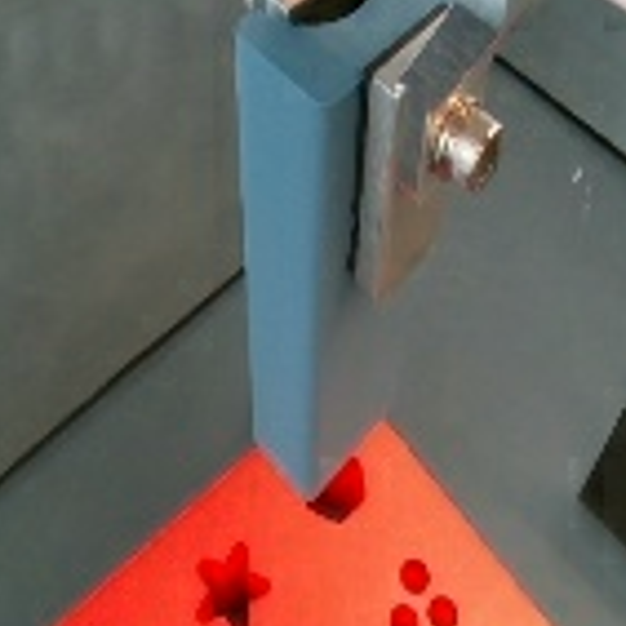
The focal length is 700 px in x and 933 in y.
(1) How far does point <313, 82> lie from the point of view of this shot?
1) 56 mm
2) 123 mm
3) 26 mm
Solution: 2
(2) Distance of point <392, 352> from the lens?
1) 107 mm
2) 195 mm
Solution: 2
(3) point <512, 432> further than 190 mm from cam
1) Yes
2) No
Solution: 1
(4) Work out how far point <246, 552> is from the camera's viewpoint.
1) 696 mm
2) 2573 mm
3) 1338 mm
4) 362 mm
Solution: 4
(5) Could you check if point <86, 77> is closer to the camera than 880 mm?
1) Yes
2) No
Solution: 1
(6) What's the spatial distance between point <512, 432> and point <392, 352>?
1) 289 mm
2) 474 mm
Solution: 1
